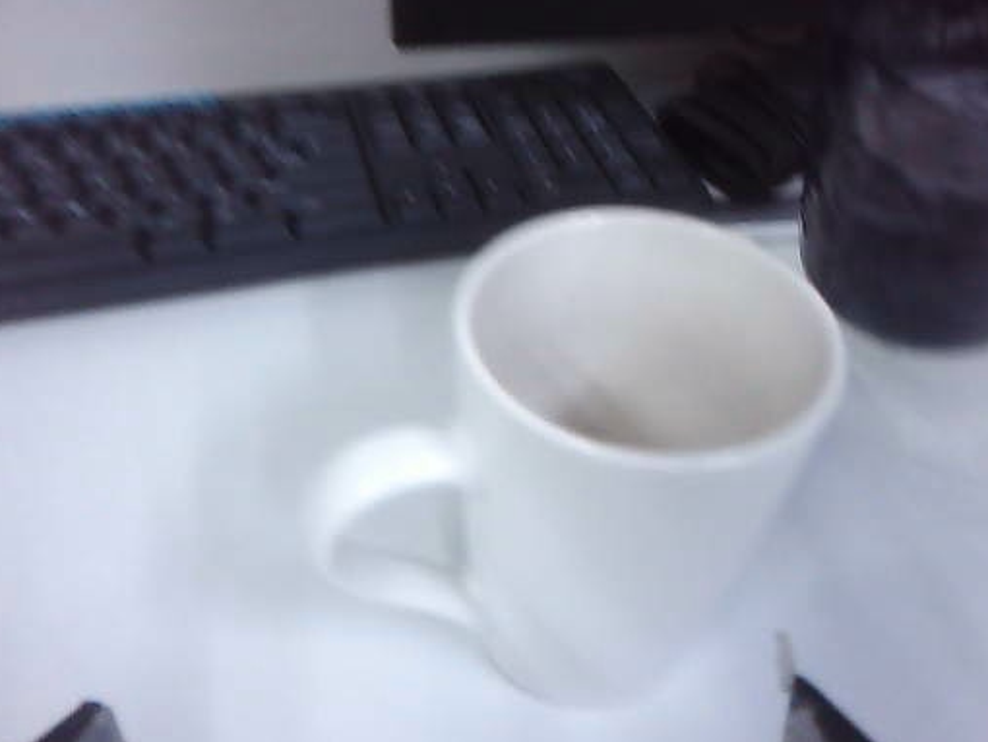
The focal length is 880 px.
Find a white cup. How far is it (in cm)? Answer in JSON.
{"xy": [648, 460], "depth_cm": 16.4}
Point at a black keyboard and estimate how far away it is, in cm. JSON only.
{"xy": [185, 190], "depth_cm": 38.5}
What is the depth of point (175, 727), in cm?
24.2
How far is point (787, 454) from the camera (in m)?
0.173
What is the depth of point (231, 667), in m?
0.255
